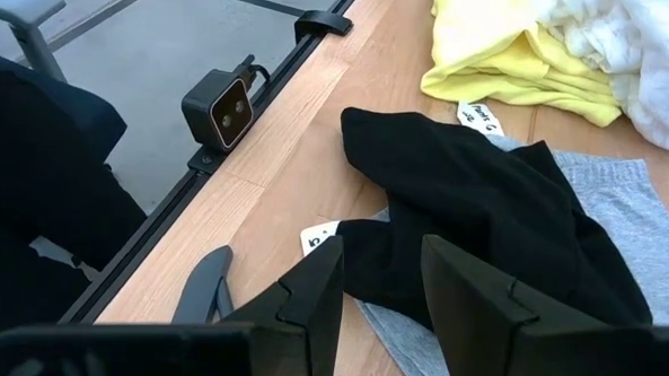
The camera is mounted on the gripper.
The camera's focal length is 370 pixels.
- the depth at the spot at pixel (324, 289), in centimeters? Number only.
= 7.0
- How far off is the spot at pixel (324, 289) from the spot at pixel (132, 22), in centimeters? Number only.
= 226.6
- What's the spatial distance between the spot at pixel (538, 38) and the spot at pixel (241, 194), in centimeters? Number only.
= 28.9
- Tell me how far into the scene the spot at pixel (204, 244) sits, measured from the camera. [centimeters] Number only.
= 25.8
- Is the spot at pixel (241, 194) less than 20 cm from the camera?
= Nope.
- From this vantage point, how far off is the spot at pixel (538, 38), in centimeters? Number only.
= 31.7
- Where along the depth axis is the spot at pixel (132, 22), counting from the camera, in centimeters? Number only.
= 188.9
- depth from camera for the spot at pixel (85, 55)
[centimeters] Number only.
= 172.3
